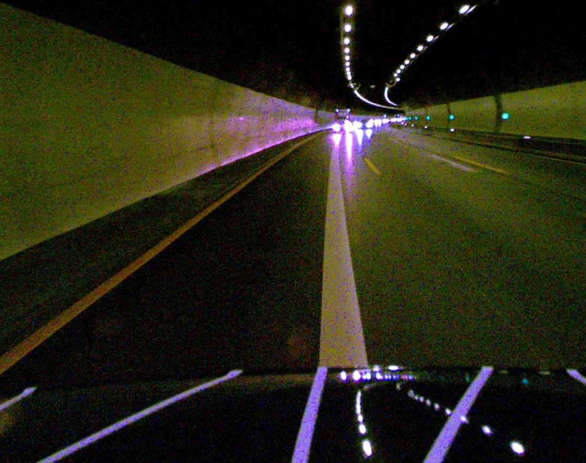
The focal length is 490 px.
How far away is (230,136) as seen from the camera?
61.2ft

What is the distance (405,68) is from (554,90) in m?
34.2

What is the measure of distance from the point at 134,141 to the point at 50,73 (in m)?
3.27

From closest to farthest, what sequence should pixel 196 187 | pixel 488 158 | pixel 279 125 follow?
pixel 196 187
pixel 488 158
pixel 279 125

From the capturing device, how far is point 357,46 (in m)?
39.4

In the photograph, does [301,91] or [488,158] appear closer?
[488,158]

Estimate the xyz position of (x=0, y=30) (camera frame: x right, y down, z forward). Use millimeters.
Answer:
(-3440, -2360, 5605)

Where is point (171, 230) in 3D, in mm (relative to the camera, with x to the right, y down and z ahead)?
(-1811, -62, 7684)

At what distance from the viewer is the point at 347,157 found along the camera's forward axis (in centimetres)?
1916

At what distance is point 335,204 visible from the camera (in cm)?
940

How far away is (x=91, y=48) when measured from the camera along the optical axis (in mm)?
7600

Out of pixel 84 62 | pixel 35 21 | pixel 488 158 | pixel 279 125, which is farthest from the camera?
pixel 279 125

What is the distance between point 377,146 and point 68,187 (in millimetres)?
19172

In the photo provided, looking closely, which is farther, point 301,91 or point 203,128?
point 301,91

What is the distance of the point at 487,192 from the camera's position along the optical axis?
32.0 ft

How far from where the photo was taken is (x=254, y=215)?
8.96 m

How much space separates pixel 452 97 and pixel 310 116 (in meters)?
16.9

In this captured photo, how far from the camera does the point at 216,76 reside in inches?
606

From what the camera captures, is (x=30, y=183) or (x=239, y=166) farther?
(x=239, y=166)

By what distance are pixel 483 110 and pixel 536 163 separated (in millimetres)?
29943

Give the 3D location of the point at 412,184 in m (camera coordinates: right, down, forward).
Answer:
(2.83, -1.12, 11.32)

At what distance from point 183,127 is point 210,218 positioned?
545cm

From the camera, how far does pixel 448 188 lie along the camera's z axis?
10281mm
